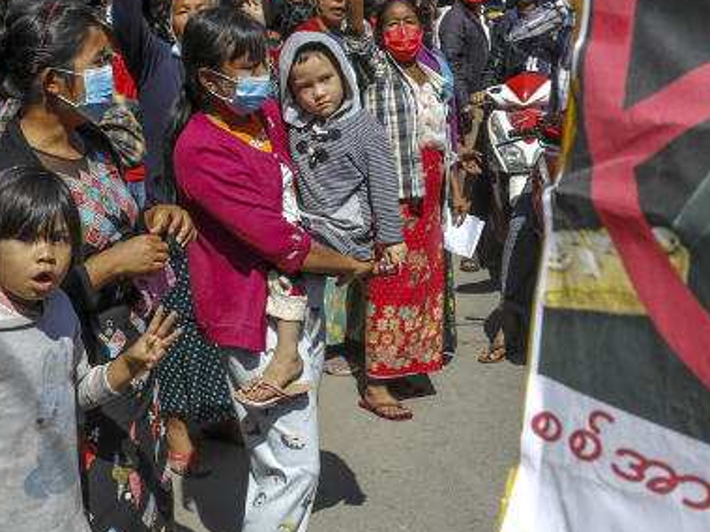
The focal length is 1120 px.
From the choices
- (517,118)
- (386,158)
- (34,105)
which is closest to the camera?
(34,105)

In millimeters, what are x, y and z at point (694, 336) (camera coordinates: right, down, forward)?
(419, 85, 1401)

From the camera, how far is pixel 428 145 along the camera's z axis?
5.15m

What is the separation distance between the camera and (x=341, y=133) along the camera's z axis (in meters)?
3.33

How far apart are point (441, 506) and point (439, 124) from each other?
74.3 inches

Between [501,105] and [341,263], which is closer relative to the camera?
[341,263]

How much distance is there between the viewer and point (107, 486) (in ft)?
8.63

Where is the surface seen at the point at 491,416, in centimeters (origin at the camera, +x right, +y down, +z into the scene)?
(58, 63, 485)

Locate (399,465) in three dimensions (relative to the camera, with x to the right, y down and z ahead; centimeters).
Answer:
(17, 76, 442)

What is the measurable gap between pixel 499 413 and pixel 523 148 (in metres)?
1.41

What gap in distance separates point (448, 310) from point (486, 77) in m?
1.48

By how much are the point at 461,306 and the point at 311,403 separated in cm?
357

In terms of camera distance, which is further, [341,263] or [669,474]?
[341,263]

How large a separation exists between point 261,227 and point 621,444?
1496 millimetres

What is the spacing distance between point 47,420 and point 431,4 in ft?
27.6

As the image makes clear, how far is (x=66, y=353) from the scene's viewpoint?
2372 mm

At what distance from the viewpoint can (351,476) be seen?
431 cm

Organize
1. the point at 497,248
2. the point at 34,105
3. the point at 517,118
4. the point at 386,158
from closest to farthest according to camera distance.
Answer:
1. the point at 34,105
2. the point at 386,158
3. the point at 517,118
4. the point at 497,248

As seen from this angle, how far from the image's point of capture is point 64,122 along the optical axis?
2.72m

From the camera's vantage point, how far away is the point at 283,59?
3534 millimetres

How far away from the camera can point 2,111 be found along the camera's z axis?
130 inches

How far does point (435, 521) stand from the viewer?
3.95m

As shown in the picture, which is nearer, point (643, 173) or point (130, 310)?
point (643, 173)
